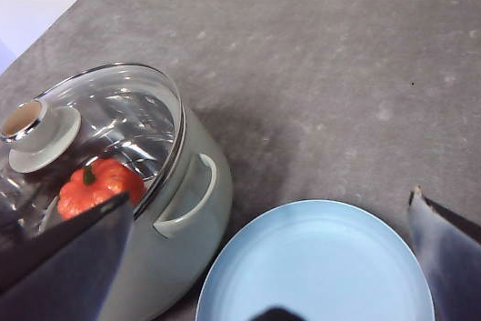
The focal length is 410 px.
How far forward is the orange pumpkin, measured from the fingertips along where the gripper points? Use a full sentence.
In the pointing direction, the distance still to close between the jaws and the orange pumpkin is 225 mm.
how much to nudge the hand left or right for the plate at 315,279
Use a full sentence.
The lateral shift required before the jaws line up with the plate is 41 mm to the right.
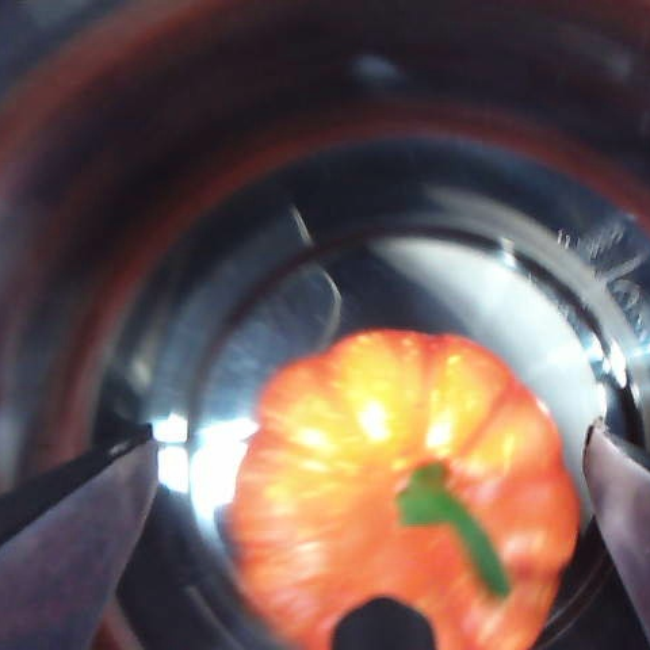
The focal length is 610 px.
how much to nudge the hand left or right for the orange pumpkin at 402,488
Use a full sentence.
The lateral shift required before the jaws line up with the orange pumpkin at 402,488 is 5 mm to the right.
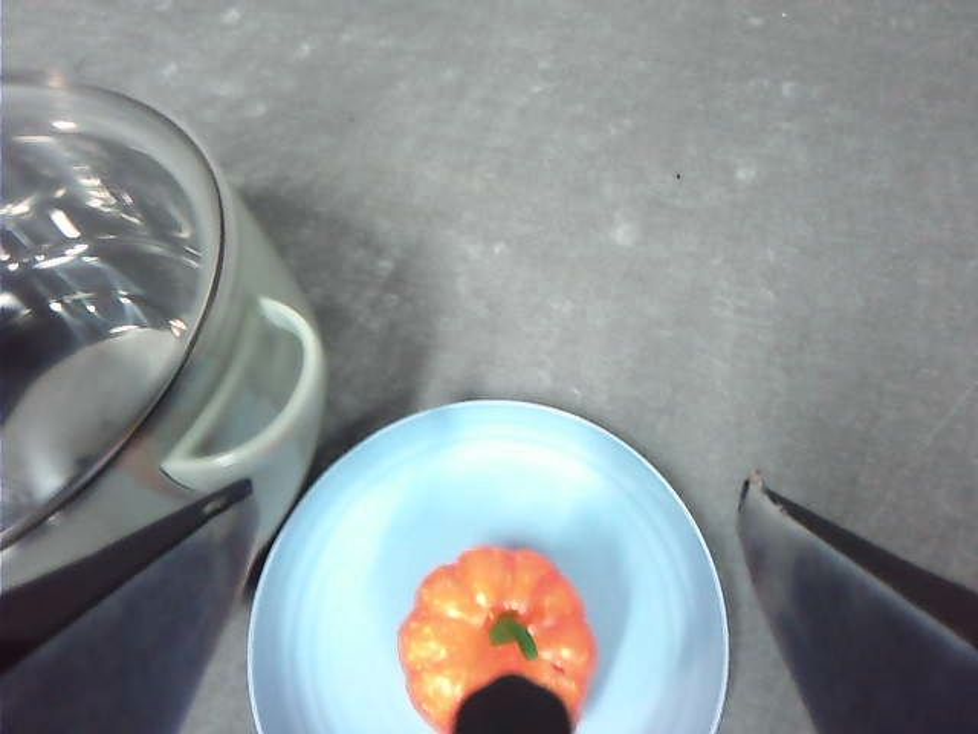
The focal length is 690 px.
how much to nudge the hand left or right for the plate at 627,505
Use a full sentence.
The lateral shift required before the jaws line up with the plate at 627,505 is 61 mm to the right.
